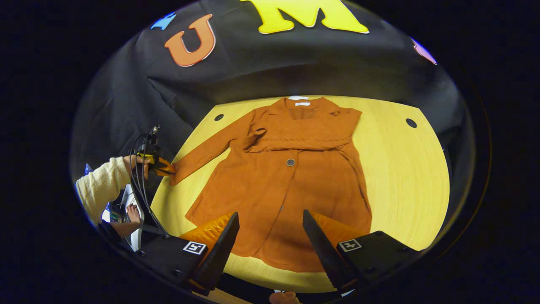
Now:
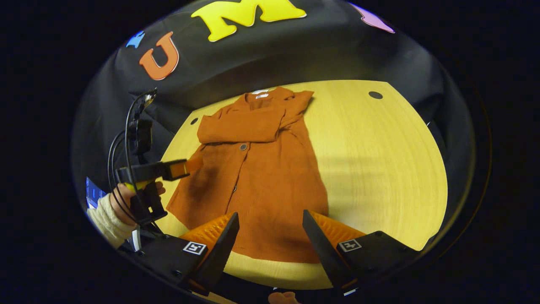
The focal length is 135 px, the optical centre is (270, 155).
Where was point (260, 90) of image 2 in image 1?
[298, 97]
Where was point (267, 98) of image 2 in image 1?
[309, 108]
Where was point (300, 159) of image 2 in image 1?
[351, 183]
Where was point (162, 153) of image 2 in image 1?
[178, 146]
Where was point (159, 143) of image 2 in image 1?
[174, 135]
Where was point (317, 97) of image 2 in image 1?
[362, 117]
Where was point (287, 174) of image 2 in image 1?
[338, 197]
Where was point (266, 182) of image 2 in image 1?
[318, 203]
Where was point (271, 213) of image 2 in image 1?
hidden
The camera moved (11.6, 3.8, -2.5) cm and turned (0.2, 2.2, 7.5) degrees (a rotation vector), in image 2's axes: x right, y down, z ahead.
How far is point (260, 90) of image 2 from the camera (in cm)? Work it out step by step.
In image 1: (298, 97)
Lens distortion: too large to triangulate
Depth ~ 56.8 cm
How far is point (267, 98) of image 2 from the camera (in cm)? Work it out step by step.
In image 1: (309, 108)
Lens distortion: too large to triangulate
Depth ~ 51.0 cm
